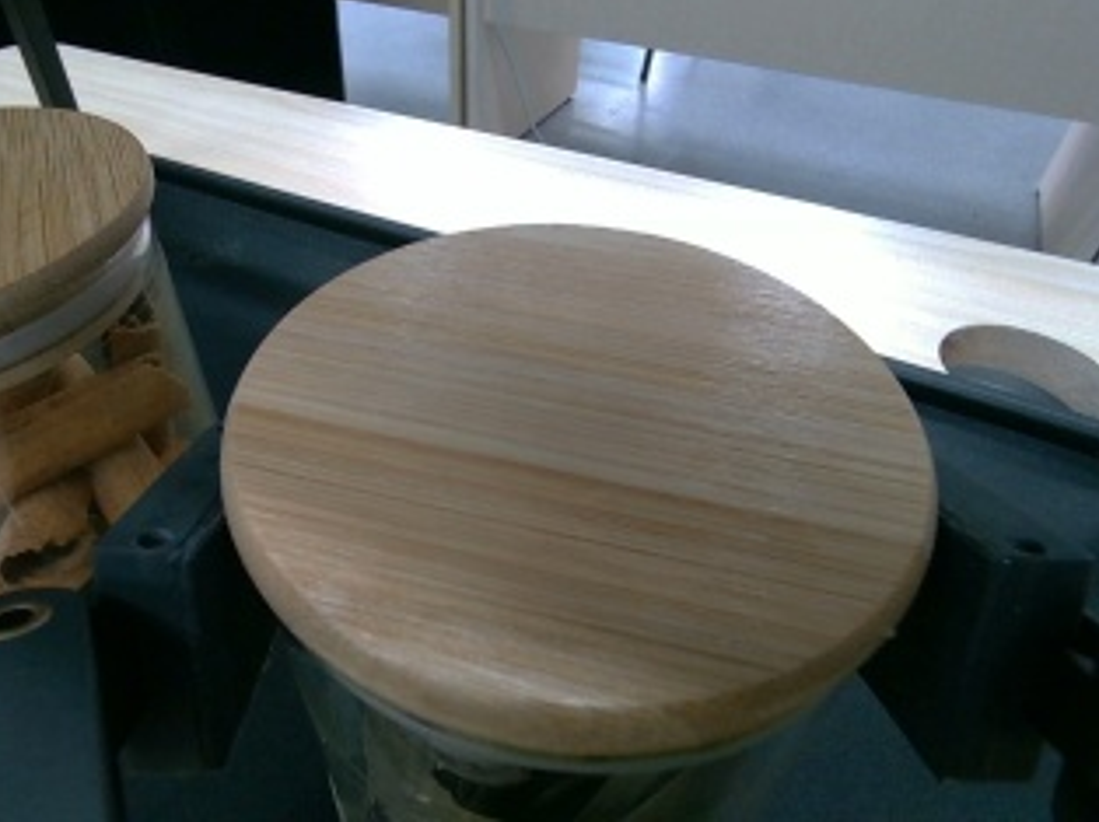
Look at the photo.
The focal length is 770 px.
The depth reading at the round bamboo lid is 6.7 centimeters.
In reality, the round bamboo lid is 6.2 centimeters wide.
